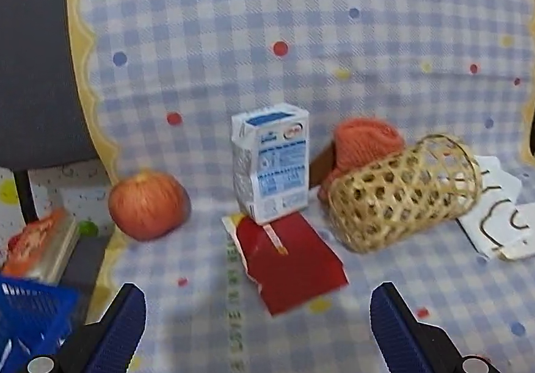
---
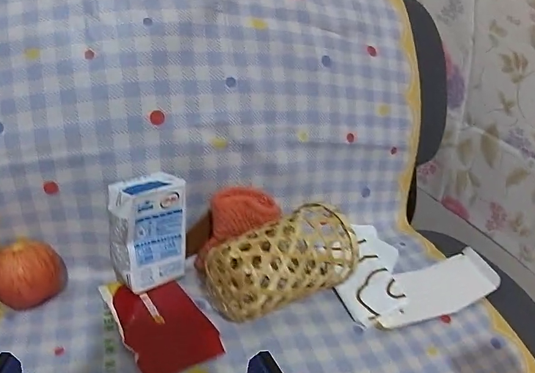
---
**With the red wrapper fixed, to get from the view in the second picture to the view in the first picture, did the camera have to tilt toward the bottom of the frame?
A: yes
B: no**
A

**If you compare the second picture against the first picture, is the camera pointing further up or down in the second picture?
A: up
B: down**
A

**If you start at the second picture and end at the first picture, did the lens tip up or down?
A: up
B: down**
B

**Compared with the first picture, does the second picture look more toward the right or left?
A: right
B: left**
A

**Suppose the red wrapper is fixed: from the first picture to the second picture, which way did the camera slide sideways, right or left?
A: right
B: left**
A

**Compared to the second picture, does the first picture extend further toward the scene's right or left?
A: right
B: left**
B

